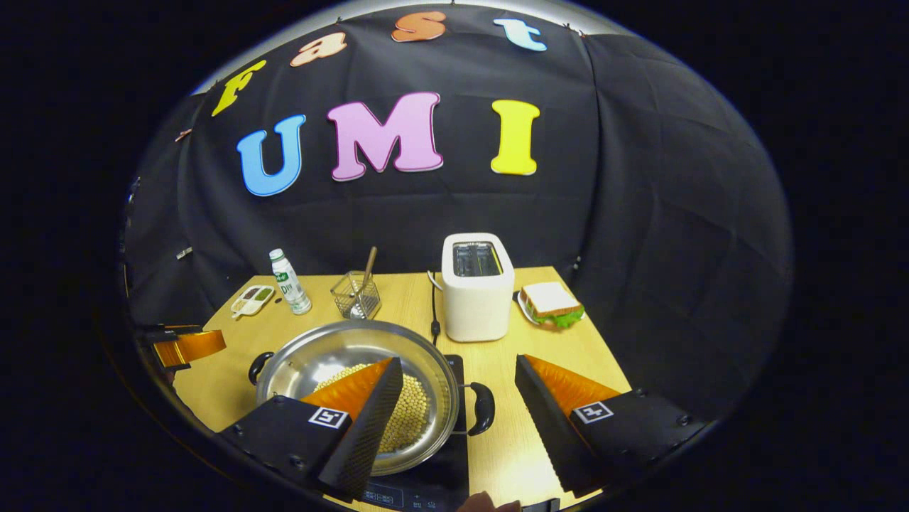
* **breadth of the white toaster:** 115 millimetres.
* **the white toaster camera distance:** 349 millimetres.
* **the sandwich depth value:** 435 millimetres.
